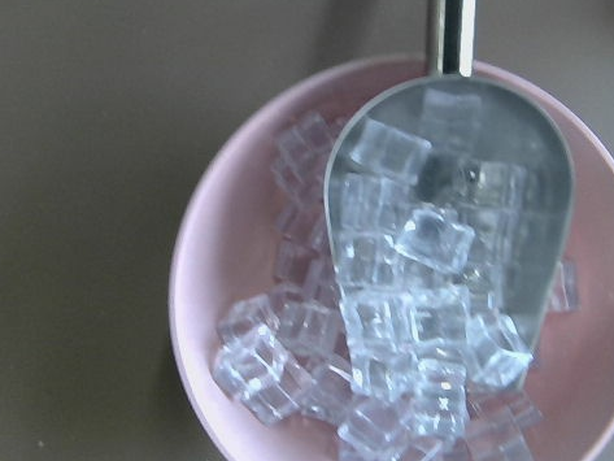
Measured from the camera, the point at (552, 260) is 24.2 centimeters away.
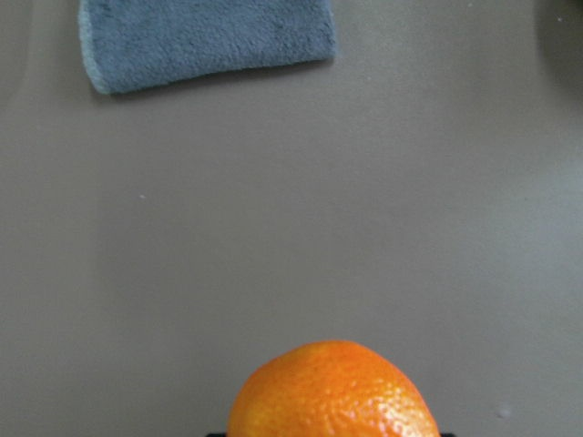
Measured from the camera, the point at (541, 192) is 20.9 centimeters away.
